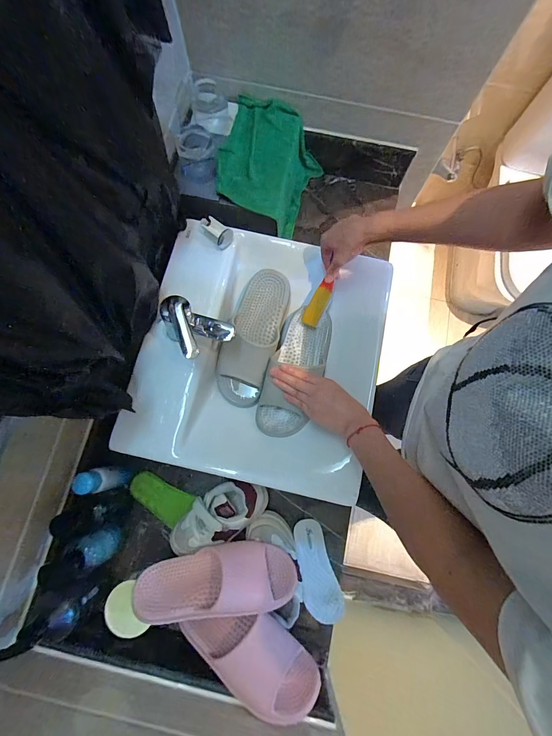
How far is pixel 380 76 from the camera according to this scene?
569 millimetres

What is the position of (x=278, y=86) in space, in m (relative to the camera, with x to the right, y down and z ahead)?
(0.006, -0.558, 0.620)

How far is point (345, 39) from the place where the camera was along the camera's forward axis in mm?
520

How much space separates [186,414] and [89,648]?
1.218 ft

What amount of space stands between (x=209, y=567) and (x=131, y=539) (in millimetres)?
186

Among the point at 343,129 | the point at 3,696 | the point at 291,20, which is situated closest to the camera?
the point at 3,696

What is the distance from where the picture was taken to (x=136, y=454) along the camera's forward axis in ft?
1.685

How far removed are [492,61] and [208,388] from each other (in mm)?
734

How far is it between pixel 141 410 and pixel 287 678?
0.462 m

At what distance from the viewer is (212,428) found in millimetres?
548

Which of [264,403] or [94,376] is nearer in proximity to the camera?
[94,376]

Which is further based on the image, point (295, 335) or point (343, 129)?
point (343, 129)

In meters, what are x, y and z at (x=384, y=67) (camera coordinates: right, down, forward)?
(0.193, -0.535, 0.556)

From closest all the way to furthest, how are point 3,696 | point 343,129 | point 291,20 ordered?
point 3,696, point 291,20, point 343,129

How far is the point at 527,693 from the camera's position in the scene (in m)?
0.193

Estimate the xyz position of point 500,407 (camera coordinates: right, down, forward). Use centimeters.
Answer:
(15.1, 2.6, 21.0)

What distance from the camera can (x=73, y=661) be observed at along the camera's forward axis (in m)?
0.445

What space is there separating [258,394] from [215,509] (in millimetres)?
214

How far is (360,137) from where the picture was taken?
2.214ft

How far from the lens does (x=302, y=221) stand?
0.738 meters

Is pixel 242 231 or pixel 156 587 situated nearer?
pixel 156 587

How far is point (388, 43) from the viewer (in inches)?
20.38

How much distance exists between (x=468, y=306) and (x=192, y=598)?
1.503 m
